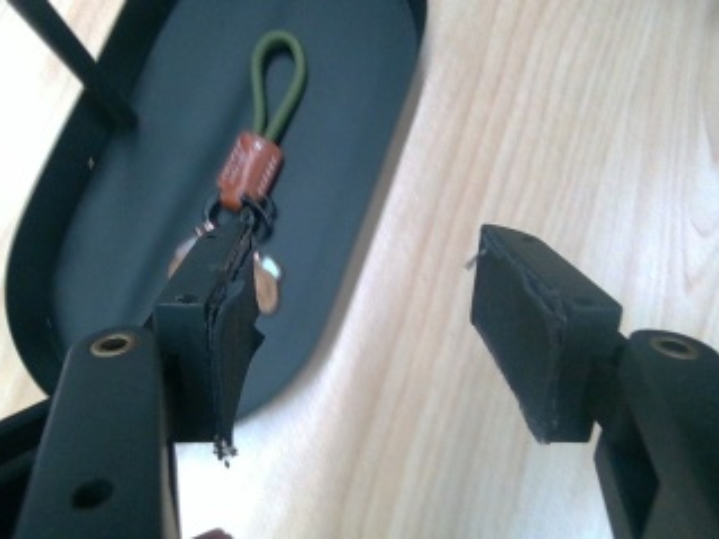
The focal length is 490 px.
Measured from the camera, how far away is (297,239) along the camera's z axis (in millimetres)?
252

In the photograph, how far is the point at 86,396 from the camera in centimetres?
6.2

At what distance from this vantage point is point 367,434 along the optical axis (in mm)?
236

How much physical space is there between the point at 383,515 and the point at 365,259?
0.405 ft

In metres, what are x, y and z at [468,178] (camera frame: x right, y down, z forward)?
(0.057, -0.048, 0.262)

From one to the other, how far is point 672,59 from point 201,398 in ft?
1.027

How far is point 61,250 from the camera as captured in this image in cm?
24.7

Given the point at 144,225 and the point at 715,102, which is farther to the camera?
the point at 715,102

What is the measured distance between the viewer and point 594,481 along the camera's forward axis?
23.4cm

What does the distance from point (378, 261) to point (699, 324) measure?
16.3cm

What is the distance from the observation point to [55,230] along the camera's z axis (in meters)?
0.240

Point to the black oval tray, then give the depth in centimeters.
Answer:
(70, 239), 24.9 centimeters

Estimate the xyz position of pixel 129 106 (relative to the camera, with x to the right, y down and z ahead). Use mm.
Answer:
(-125, -88, 256)

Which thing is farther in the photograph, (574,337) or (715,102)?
(715,102)

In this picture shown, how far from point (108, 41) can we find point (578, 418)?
0.270 m

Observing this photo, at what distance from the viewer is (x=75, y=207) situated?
0.821ft

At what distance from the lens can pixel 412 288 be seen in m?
0.250

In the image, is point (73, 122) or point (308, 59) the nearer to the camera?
point (73, 122)
